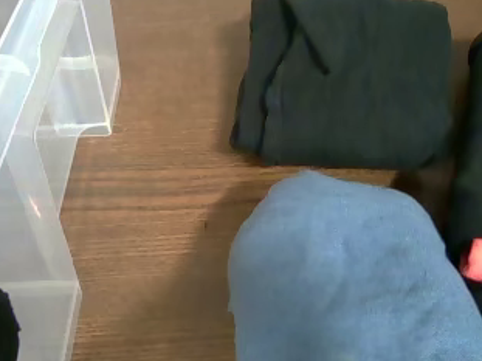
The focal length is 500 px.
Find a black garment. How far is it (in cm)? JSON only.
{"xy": [343, 93], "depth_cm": 27.7}
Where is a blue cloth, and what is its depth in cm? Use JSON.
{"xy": [363, 336], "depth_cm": 15.4}
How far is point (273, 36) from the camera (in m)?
0.306
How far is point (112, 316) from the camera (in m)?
0.234
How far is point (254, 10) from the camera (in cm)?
32.2
